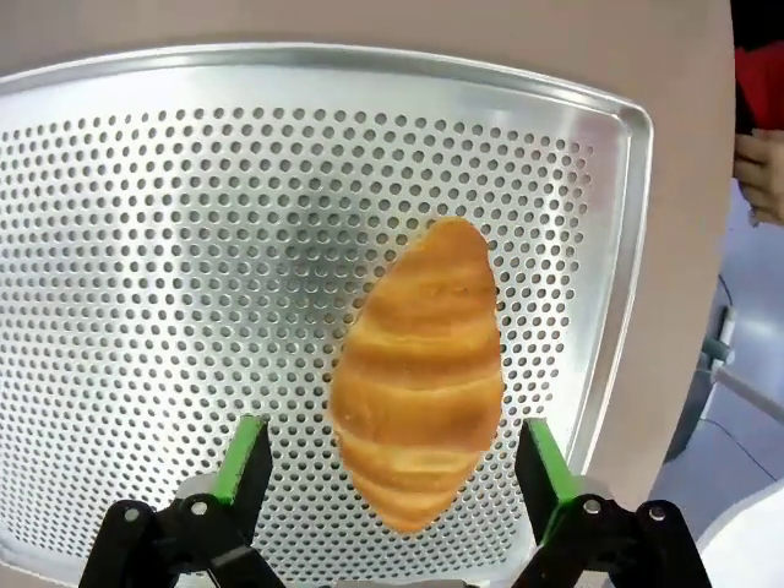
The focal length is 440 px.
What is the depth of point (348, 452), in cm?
17.3
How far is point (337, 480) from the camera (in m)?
0.212
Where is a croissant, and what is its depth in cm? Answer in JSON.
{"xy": [418, 385], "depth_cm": 15.5}
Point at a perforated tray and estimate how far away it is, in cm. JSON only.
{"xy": [208, 202], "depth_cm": 16.7}
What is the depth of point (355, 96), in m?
0.164
